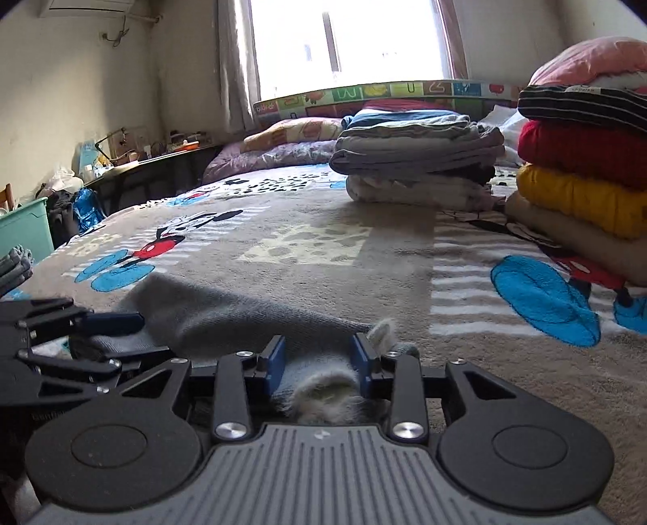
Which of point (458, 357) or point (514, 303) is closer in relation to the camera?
point (458, 357)

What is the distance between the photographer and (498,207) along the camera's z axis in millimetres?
388

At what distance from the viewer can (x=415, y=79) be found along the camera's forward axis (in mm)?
1339

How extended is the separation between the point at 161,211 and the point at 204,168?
1399 mm

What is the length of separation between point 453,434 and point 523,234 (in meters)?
0.347

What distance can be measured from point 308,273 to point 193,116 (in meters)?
2.136

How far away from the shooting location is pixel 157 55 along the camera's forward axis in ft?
5.517

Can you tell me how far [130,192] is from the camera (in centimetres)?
180.0

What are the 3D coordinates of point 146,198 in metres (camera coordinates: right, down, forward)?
(-1.312, -0.571, 1.962)

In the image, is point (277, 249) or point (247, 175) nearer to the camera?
point (277, 249)

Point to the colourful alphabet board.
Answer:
(376,95)

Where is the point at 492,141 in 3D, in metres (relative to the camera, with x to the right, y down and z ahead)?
(0.256, -0.198, 0.365)

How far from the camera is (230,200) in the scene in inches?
29.65

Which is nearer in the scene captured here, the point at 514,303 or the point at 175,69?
the point at 514,303

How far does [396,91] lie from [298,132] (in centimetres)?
60.8

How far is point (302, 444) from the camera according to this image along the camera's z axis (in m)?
0.054

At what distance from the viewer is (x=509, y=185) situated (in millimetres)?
543

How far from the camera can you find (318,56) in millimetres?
1520
